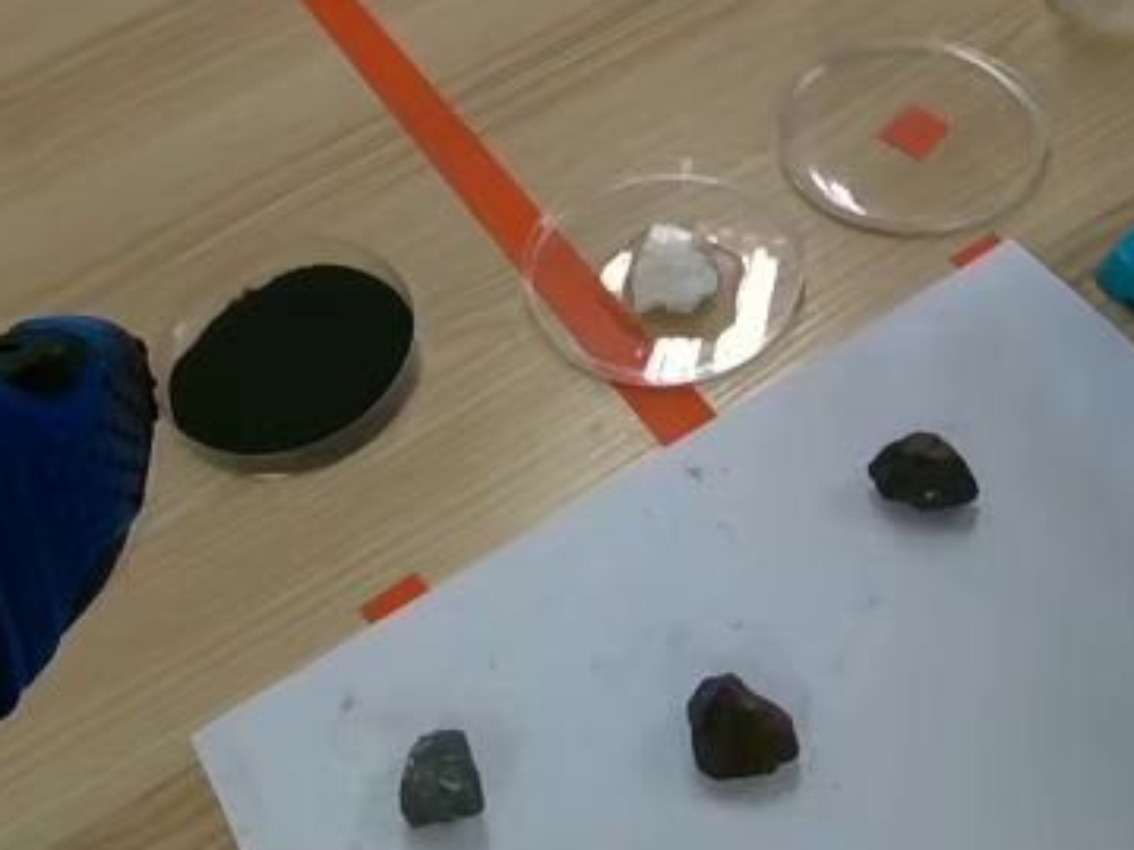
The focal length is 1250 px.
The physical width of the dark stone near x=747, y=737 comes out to 2.4 cm.
